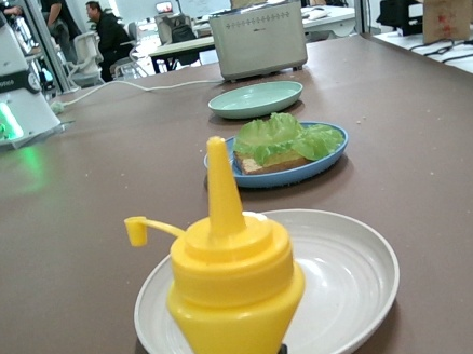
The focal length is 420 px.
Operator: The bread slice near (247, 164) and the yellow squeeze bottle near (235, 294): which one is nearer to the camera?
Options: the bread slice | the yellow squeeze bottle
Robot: the yellow squeeze bottle
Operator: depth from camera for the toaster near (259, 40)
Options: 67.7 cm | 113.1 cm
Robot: 113.1 cm
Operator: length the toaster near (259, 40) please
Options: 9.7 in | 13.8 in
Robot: 9.7 in
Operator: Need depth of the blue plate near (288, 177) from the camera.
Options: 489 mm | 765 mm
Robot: 489 mm
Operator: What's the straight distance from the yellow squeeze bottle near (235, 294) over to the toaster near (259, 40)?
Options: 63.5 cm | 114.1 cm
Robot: 114.1 cm
